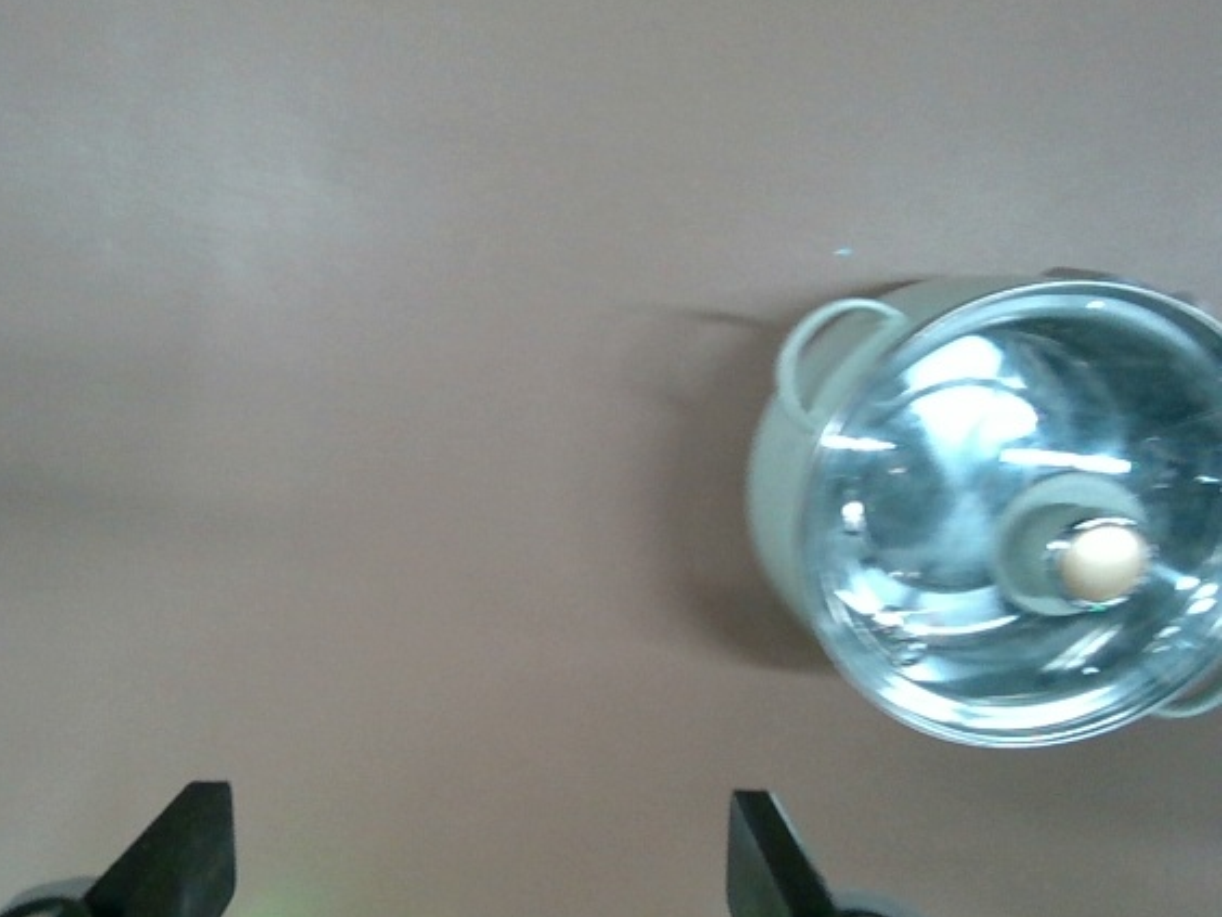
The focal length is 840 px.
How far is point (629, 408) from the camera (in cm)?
55.0
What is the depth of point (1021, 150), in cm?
50.2
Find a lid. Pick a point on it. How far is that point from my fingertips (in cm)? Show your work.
Where the fingertips would meet: pixel (482, 834), depth ≈ 16.4 cm
Lid: pixel (1012, 530), depth ≈ 38.2 cm
Forward = object depth − fingertip depth = 38.2 − 16.4 = 21.8 cm
Right of the fingertips ≈ 22.9 cm
Down from the fingertips ≈ -5.6 cm
Straight-line distance = √(forward² + right² + down²) = √(21.8² + 22.9² + (-5.6)²) = 32.1 cm
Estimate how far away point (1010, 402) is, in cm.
48.1
